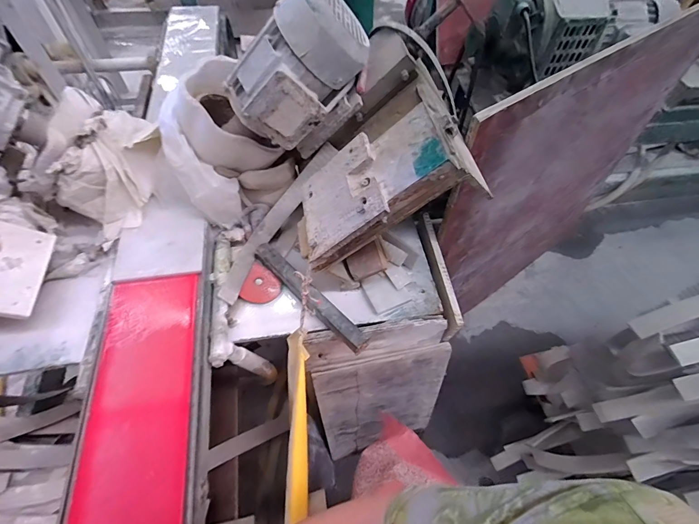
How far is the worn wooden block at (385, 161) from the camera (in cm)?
56.3
